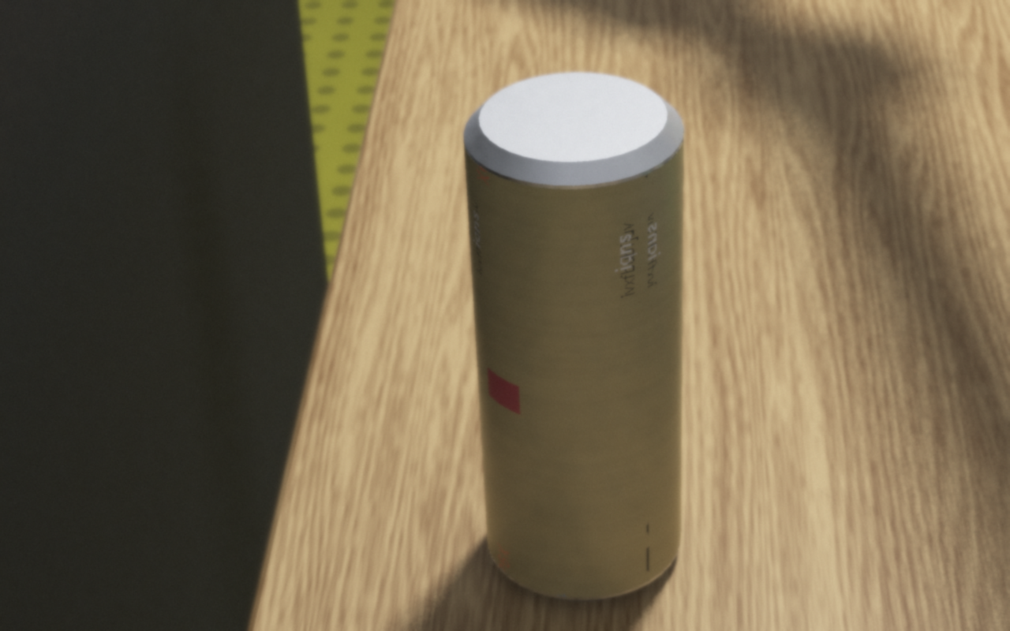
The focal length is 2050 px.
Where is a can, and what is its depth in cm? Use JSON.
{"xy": [578, 330], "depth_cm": 49.2}
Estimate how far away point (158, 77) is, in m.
0.959
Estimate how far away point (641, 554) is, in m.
0.537
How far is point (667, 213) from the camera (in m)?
0.487
